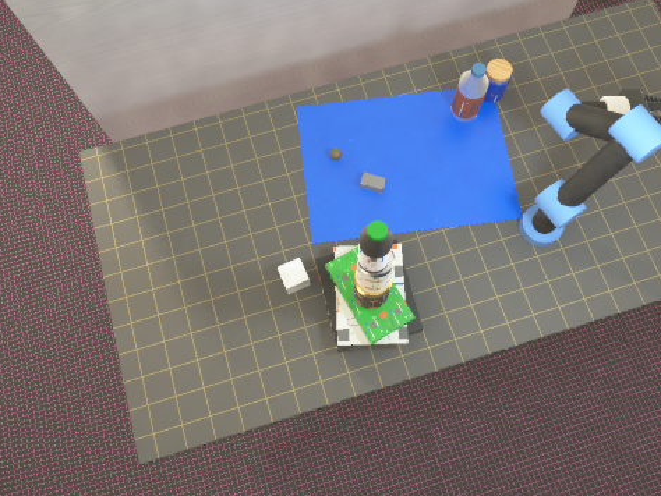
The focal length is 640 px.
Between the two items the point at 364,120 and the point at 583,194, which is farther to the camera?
the point at 364,120

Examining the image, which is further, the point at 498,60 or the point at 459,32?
the point at 459,32

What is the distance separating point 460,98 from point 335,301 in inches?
21.39

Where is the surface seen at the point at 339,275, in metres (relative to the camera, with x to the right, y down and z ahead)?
(0.019, 0.057, 1.344)

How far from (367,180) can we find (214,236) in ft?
1.22

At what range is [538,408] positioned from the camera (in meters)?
2.17

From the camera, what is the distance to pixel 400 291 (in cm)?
135.7

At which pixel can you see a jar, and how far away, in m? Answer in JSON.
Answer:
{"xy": [497, 78], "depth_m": 1.440}

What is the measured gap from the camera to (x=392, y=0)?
1707 mm

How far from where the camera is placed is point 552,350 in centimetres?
222.7

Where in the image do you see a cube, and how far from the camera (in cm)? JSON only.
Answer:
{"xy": [293, 276], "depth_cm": 136.9}

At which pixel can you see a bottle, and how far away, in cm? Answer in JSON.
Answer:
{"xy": [374, 247], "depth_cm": 98.4}

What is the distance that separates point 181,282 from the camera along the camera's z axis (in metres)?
1.43

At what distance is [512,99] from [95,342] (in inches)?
63.83

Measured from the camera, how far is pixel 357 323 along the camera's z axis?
1339mm

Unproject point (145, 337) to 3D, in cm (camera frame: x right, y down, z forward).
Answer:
(-39.9, 19.4, 139.0)

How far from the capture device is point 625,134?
1.10m

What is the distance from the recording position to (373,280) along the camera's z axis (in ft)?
3.69

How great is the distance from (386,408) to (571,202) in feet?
3.81

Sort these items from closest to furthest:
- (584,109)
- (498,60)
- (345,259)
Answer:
1. (584,109)
2. (345,259)
3. (498,60)
